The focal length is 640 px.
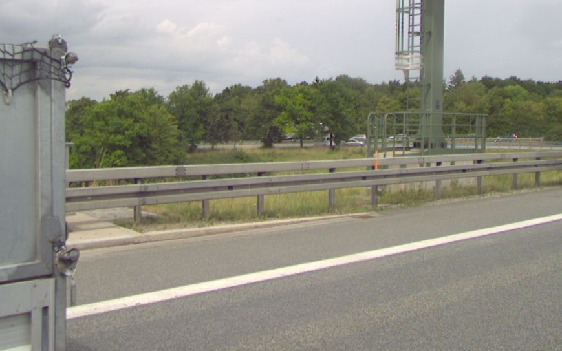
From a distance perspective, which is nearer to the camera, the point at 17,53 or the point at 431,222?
the point at 17,53

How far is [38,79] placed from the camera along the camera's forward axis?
2.29 metres

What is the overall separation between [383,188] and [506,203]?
11.6 feet

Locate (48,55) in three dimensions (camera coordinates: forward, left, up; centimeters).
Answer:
(224, 84, 42)

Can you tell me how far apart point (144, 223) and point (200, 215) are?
51.4 inches

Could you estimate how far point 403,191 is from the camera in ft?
54.9

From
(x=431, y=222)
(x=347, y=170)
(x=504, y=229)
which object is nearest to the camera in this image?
(x=504, y=229)

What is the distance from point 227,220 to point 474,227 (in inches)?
153

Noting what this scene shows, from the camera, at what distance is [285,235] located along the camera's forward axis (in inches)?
370

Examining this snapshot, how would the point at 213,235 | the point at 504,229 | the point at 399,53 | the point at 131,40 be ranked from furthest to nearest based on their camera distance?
the point at 399,53 → the point at 504,229 → the point at 213,235 → the point at 131,40

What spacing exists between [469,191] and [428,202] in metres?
2.61

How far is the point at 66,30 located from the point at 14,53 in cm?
22

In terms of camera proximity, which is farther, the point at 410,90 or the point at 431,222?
the point at 410,90

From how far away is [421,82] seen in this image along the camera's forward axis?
18360 mm

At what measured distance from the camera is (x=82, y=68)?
2370 millimetres

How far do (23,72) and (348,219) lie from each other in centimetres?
936

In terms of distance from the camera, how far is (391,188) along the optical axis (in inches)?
668

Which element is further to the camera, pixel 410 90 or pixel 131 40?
pixel 410 90

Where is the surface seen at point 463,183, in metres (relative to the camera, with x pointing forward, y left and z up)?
(18.38, -4.99, -0.20)

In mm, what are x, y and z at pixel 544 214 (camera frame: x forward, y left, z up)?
(12349, -4769, -658)

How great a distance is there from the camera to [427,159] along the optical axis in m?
15.3

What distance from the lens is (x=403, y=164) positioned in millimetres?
16852

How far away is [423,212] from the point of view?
12.3m
